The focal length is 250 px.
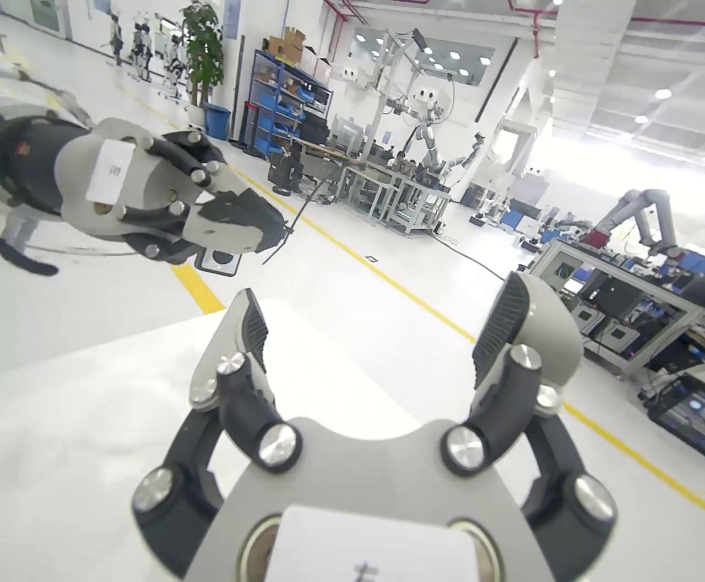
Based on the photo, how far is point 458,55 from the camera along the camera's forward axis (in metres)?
5.27

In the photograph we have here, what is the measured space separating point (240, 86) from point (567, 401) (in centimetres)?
626.7

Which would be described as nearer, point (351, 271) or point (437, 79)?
point (351, 271)

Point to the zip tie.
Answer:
[301,211]

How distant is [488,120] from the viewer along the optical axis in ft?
17.20

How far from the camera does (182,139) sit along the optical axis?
0.15 meters

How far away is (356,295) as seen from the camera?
1996 mm

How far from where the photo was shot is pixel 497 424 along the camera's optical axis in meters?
0.06

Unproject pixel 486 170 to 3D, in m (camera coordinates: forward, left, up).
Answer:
(5.850, -2.694, 2.425)

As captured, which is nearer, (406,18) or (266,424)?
(266,424)

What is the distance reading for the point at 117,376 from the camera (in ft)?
1.04

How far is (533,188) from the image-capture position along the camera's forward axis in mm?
5645

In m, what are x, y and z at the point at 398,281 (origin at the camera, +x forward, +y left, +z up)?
(2.506, -0.247, -0.096)

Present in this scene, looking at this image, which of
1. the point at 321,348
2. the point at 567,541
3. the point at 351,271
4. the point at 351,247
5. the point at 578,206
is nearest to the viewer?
the point at 567,541

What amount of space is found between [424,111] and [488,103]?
249.9 cm

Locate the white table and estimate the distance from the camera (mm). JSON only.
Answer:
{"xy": [83, 396], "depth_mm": 286}

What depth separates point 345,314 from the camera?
172.8cm

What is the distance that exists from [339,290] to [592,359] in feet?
9.18
